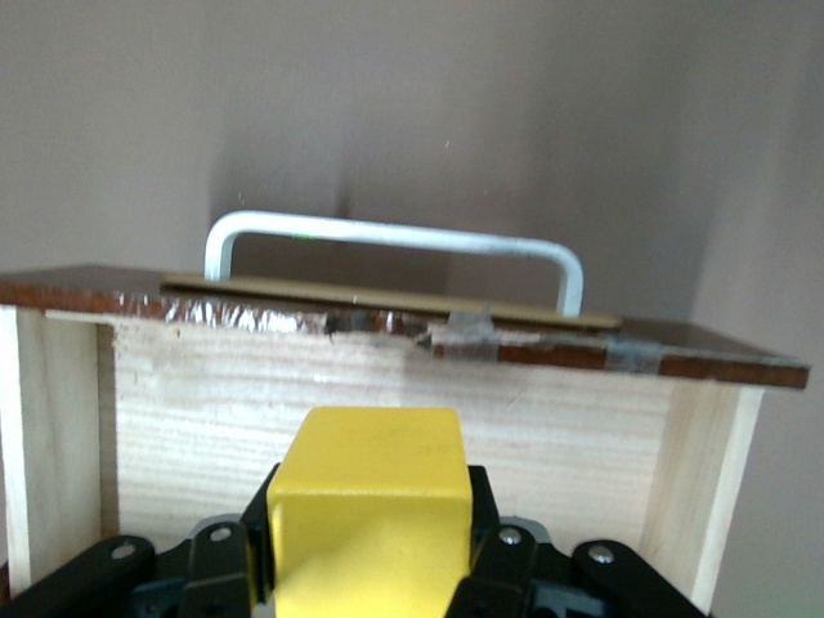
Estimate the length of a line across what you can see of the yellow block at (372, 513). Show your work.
True size ≈ 4.8 cm
Edge pixels: (271, 513), (470, 513)
Size in pixels = 470 - 271 = 199 px
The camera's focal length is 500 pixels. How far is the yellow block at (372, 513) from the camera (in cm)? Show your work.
Distance = focal length · true size / size in pixels = 500 · 4.8 / 199 = 12.1 cm
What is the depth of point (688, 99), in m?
0.330
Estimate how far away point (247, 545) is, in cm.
11.6
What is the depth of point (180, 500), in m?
0.283
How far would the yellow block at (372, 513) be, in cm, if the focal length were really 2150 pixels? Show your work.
Distance = focal length · true size / size in pixels = 2150 · 4.8 / 199 = 51.9 cm
